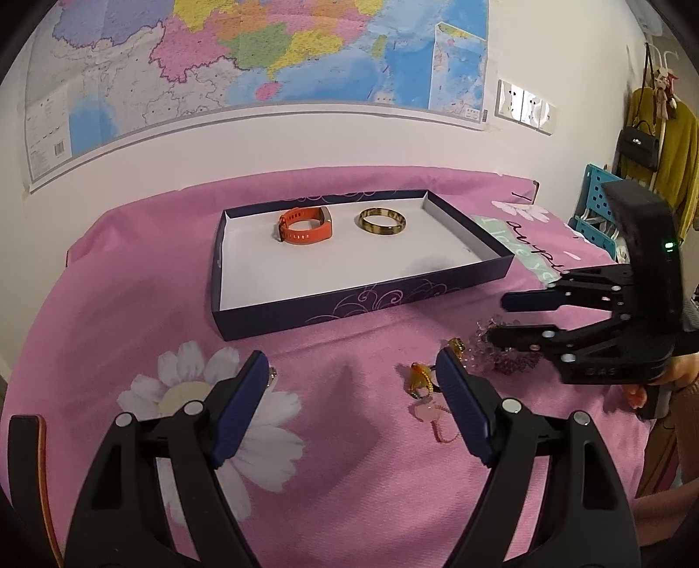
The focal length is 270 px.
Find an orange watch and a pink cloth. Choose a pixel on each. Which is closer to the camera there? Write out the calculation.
Orange watch: at (299, 213), depth ≈ 33.2 cm
Pink cloth: at (375, 493), depth ≈ 11.2 cm
Comparison: 11.2 < 33.2
Closer to the camera: pink cloth
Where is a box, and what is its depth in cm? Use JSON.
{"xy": [268, 285], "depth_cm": 24.1}
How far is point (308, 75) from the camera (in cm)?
30.9
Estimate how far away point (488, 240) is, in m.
0.29
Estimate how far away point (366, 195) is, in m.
0.36
